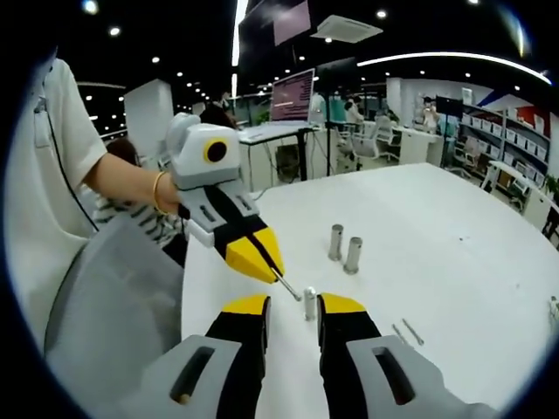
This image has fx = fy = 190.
Measured from the camera, point 373,180 is 62 centimetres away.
The distance separating point 227,276 and point 431,154 is roughly 409 centimetres.
From point 356,234 to point 325,163 it is 189 centimetres.
In camera coordinates, point 356,234 has a depth of 37 centimetres.
Of point 431,154 and point 227,276, the camera is farther from point 431,154.
distance from point 223,260 to point 403,82 is roughly 676 centimetres
